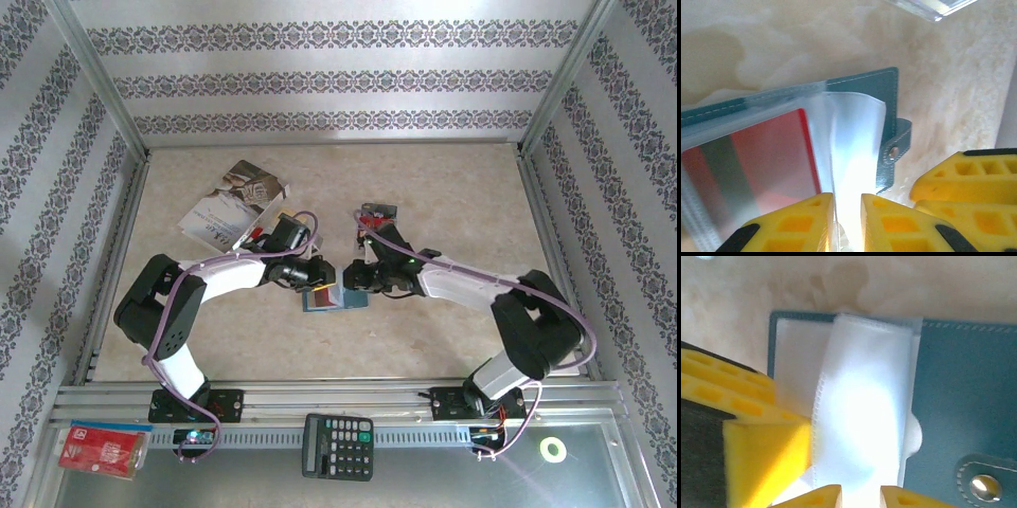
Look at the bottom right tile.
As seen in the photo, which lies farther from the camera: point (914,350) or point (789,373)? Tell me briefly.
Point (789,373) is the more distant one.
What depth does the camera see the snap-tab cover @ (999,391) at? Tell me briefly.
Close to 4.4 in.
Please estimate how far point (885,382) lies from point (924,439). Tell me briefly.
~1.2 in
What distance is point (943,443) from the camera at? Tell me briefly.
I'd estimate 4.9 in.
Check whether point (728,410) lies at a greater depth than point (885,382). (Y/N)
N
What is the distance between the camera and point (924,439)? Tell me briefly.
That's 5.1 in.
